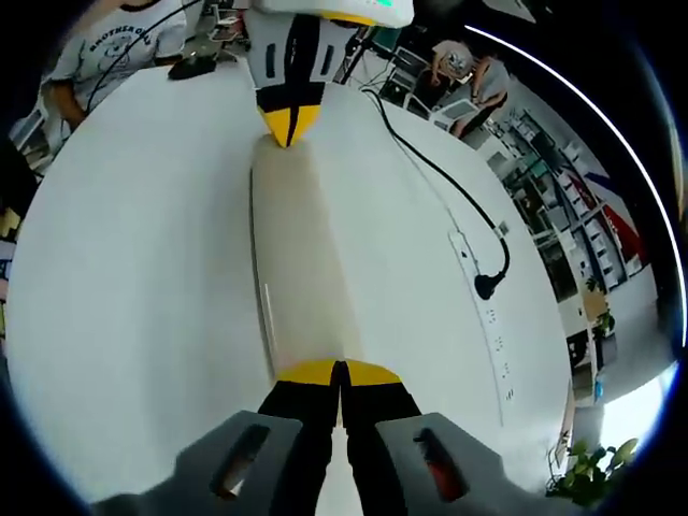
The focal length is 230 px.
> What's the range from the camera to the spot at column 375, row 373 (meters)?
0.090 m
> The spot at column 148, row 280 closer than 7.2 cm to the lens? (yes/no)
No
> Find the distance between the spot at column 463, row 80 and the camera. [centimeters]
170.6 cm
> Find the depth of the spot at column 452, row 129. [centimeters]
205.4 cm
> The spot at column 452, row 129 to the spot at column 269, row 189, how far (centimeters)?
269.4 cm
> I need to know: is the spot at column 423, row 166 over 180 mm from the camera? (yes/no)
Yes
